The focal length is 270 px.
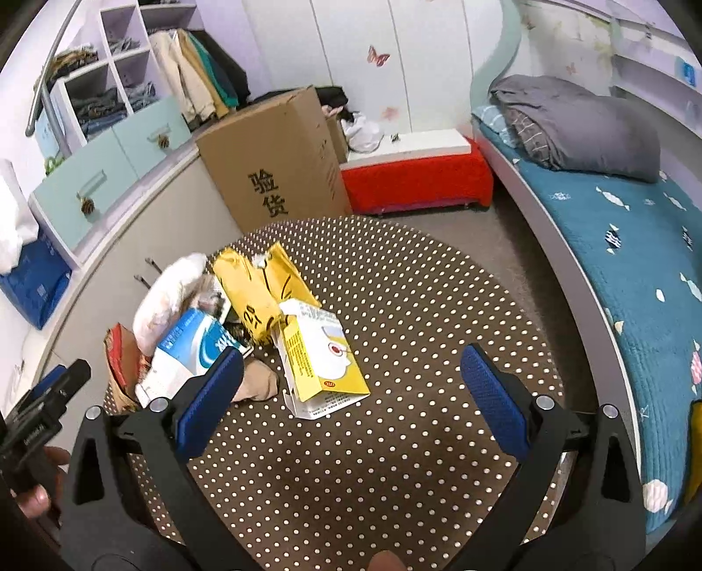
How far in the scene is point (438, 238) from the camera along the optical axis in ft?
4.34

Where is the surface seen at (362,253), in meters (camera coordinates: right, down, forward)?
(0.011, -0.020, 0.323)

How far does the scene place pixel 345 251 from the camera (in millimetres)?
334

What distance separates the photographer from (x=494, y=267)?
1.11 m

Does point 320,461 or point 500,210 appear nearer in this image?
point 320,461

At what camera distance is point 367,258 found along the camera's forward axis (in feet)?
1.04

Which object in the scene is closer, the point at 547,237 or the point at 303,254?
the point at 303,254

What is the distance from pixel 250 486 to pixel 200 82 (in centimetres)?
131.9

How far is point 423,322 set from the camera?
9.44 inches

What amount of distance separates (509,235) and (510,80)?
0.86 metres

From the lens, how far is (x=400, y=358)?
0.727ft

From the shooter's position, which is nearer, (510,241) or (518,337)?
(518,337)

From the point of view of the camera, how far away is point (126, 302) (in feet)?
1.87

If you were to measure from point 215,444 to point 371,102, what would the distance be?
160.7cm

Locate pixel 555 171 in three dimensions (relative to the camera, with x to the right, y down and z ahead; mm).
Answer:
(820, -399, 812)

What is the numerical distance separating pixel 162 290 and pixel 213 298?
60 millimetres

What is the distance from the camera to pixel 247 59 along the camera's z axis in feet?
3.50

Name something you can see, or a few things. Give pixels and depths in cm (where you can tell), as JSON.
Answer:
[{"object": "teal cover", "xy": [636, 246]}, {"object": "round brown dotted table", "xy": [395, 461], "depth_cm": 16.1}, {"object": "red bench", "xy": [417, 180], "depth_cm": 129.0}, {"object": "yellow bag", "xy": [255, 290], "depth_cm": 21.8}, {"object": "grey duvet", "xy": [579, 123]}, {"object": "white wrapper", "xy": [167, 294], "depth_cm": 22.8}]
